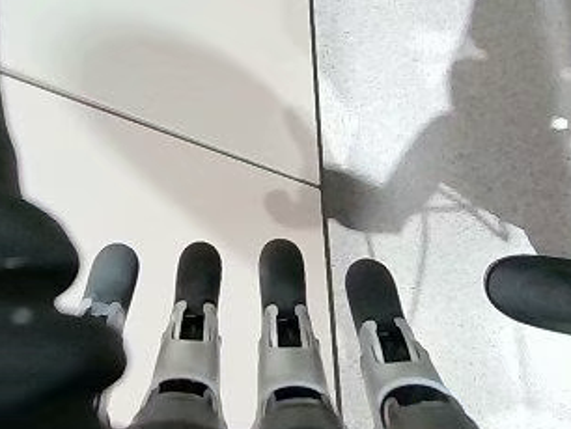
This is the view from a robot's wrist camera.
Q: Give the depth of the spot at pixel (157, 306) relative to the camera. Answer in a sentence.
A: Relative to the camera, the spot at pixel (157, 306) sits at a depth of 10.8 inches.
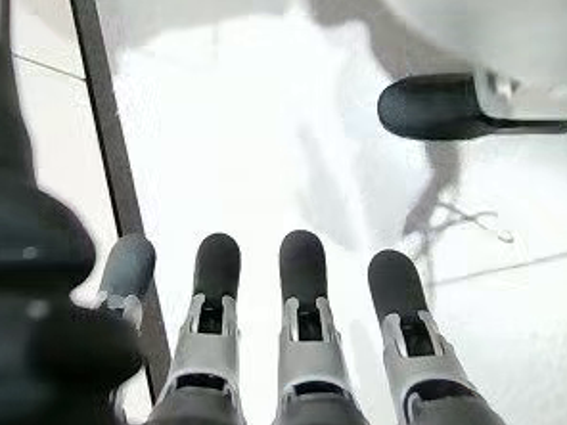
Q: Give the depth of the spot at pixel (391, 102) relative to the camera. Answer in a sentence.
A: Relative to the camera, the spot at pixel (391, 102) sits at a depth of 21.7 inches.
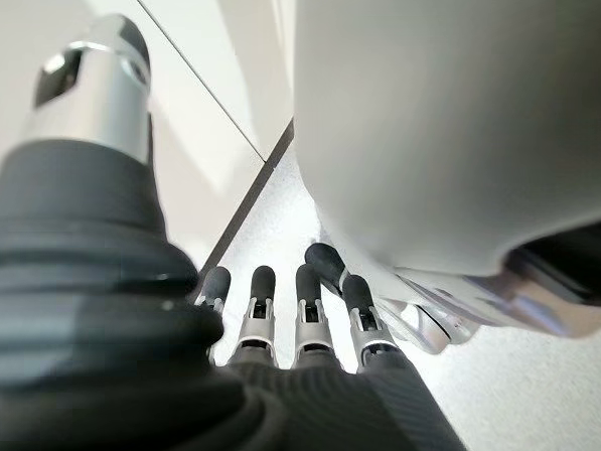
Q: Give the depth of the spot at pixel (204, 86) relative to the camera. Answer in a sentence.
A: Relative to the camera, the spot at pixel (204, 86) sits at a depth of 13.7 inches.
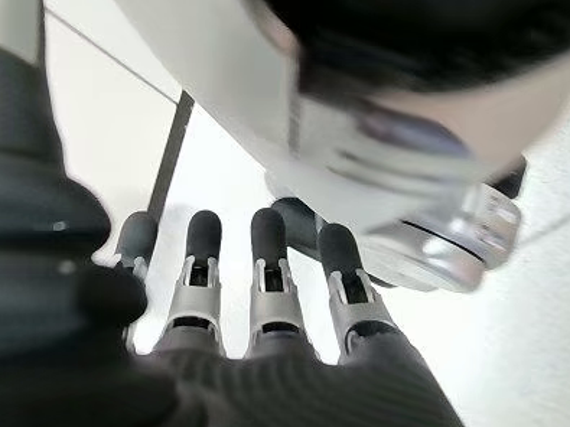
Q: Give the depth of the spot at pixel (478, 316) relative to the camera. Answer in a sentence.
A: Relative to the camera, the spot at pixel (478, 316) sits at a depth of 20.8 inches.
